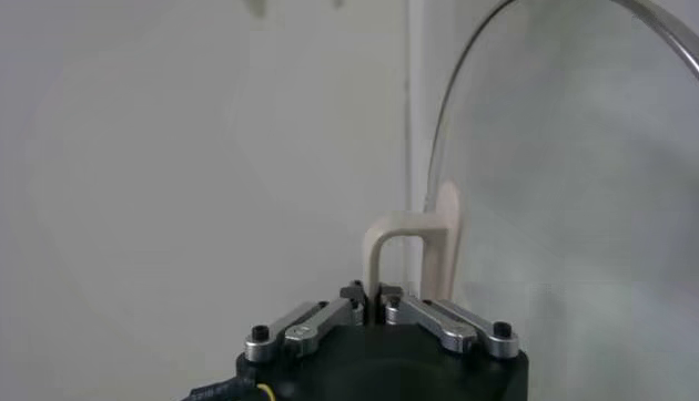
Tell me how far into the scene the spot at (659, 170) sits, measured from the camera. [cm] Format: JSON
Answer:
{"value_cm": 16.3}
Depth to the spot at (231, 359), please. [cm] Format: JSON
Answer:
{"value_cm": 64.0}
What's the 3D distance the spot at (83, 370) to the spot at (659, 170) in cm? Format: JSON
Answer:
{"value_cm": 81.4}
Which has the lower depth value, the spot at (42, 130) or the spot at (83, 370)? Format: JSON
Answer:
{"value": "spot at (42, 130)"}
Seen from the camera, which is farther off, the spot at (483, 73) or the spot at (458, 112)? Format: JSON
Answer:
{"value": "spot at (458, 112)"}
